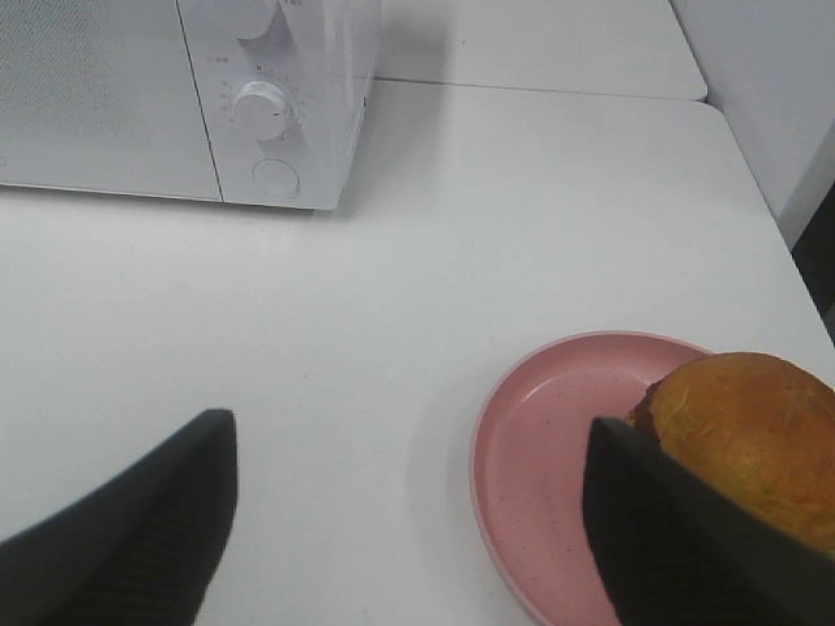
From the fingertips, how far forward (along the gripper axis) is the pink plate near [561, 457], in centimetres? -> 22.2 cm
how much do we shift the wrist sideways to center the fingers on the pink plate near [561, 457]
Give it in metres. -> right 0.089 m
